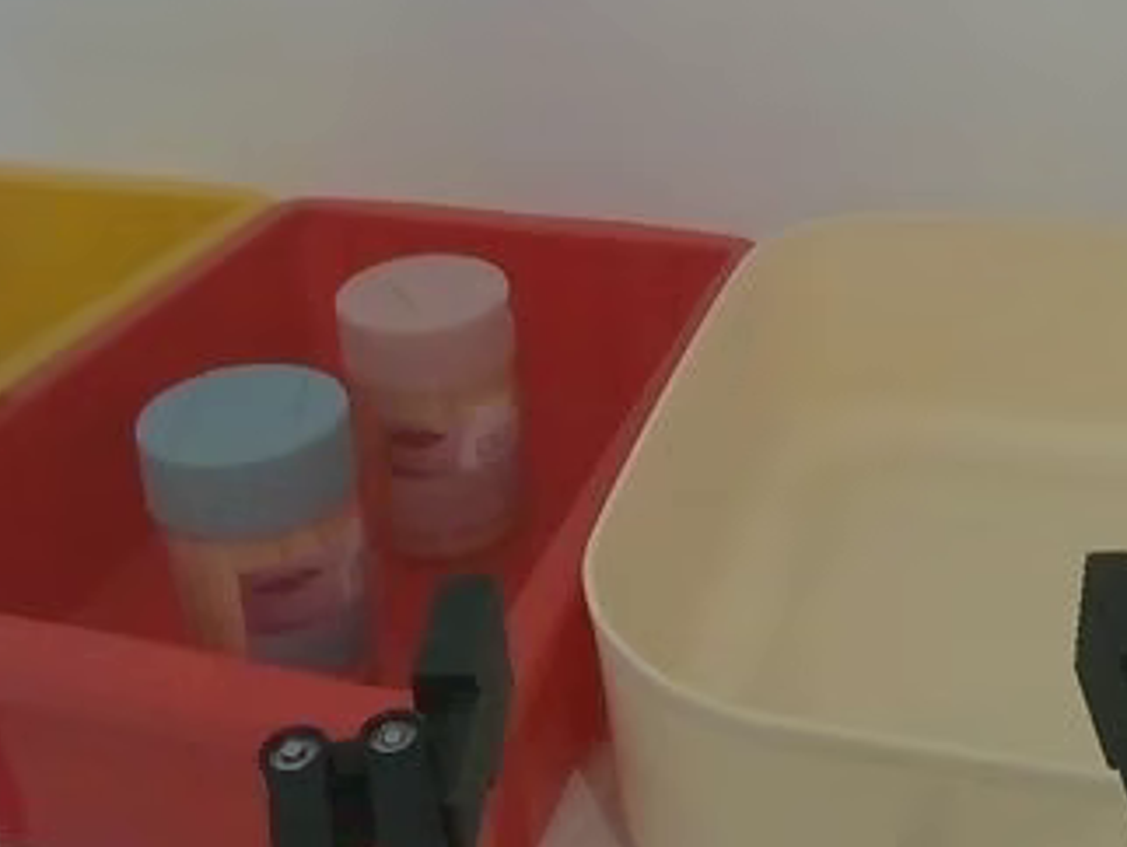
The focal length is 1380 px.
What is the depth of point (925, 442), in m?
0.464
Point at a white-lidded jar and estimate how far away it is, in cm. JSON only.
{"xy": [428, 330], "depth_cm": 37.3}
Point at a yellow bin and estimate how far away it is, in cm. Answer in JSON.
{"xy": [40, 250], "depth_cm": 51.5}
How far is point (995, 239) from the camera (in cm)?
44.8
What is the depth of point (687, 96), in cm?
52.4
